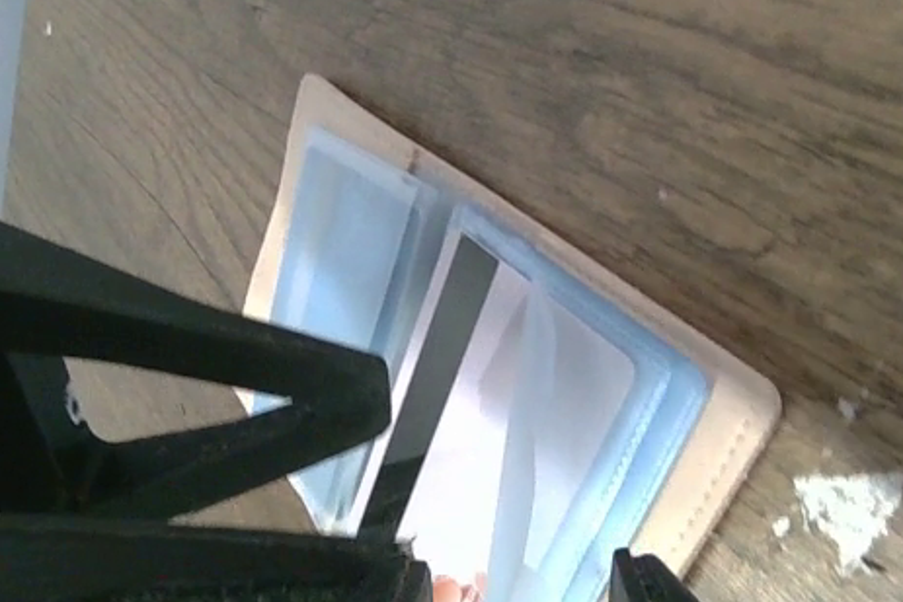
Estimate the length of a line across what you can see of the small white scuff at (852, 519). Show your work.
True size: about 1.4 cm
Edge pixels: (850, 475), (856, 568)
Apparent size = sqrt((856 - 850)^2 + (568 - 475)^2) = 93 px
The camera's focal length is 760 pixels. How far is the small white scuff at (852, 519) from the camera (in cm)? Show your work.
Depth = focal length * true size / apparent size = 760 * 1.4 / 93 = 11.4 cm
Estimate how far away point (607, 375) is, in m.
0.14
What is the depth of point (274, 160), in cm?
23.4
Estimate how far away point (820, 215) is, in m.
0.12
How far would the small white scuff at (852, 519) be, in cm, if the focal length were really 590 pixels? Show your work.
Depth = focal length * true size / apparent size = 590 * 1.4 / 93 = 8.9 cm
